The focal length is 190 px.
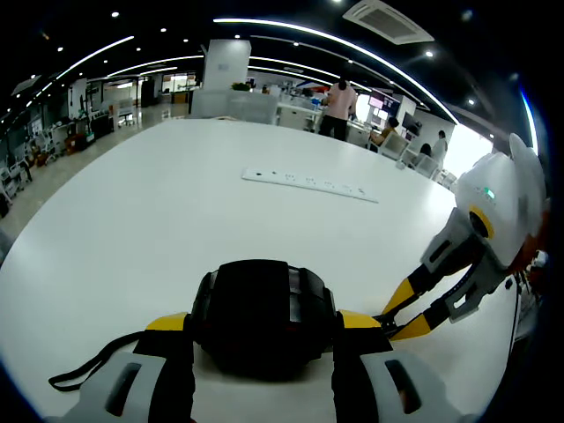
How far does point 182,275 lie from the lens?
0.164 metres

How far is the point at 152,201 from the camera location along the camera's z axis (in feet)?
0.782

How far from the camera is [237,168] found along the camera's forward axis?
359 millimetres

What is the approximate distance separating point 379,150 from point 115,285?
127.72 inches

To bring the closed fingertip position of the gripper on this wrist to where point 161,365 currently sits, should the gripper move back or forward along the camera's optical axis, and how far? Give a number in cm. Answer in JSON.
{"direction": "back", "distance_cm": 6.7}

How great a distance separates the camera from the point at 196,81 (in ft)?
13.990

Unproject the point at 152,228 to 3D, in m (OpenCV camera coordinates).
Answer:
(-0.147, 0.007, 0.200)

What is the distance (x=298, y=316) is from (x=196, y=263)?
139 mm

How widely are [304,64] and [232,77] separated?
258.4 centimetres

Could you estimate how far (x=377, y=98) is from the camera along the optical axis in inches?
108.94

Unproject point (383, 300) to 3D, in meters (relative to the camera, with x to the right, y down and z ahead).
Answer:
(0.132, 0.090, 0.177)

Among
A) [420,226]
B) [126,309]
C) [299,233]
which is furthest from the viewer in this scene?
[420,226]

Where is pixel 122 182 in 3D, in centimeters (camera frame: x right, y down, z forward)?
(-27.8, -7.5, 26.3)

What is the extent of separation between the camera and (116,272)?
142 mm

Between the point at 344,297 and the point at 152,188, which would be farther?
the point at 152,188

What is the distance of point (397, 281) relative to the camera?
0.660ft

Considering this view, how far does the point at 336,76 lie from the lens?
14.865 feet

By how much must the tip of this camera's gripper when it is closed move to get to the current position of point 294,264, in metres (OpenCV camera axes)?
(0.023, -0.012, 0.086)

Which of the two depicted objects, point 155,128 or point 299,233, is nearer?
point 299,233

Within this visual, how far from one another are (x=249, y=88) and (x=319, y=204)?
3921 mm

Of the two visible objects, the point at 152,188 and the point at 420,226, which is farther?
the point at 420,226

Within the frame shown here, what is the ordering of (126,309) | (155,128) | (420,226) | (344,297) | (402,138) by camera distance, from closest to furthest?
(126,309)
(344,297)
(420,226)
(155,128)
(402,138)

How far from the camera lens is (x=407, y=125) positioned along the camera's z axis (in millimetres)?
3036

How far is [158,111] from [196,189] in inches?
232.74

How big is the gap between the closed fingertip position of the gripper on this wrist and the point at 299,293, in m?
0.048

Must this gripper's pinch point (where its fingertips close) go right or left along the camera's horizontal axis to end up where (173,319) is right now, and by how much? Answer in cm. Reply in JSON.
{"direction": "left", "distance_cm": 5.7}

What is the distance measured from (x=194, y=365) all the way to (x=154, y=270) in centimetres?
10.2
